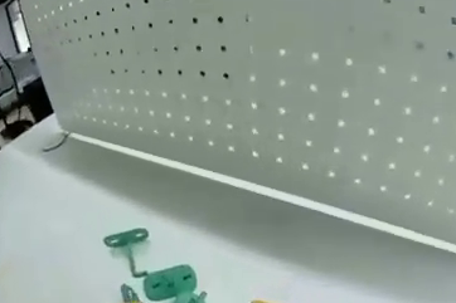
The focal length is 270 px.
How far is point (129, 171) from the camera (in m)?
0.348
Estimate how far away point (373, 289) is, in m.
0.174
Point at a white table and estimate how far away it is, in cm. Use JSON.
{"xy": [17, 248], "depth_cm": 26.1}
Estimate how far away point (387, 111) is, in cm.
15.7
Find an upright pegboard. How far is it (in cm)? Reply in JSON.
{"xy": [319, 33], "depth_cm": 15.4}
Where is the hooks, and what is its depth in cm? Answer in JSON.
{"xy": [166, 296], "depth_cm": 20.3}
